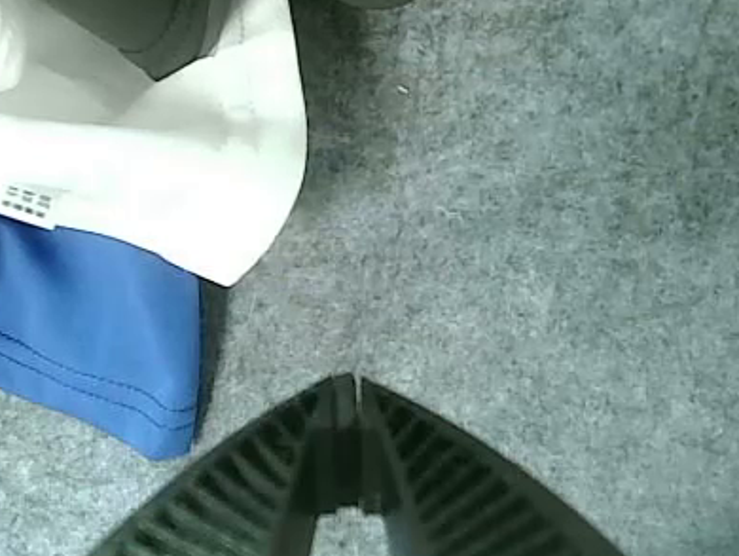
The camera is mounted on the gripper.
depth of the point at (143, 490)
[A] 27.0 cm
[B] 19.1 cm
A

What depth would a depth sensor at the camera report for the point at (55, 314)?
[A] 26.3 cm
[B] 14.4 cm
A

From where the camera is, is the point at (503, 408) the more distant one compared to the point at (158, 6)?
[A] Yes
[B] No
A

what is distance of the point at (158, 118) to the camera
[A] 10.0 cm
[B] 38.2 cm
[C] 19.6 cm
C

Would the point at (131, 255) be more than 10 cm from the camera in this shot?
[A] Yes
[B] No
A

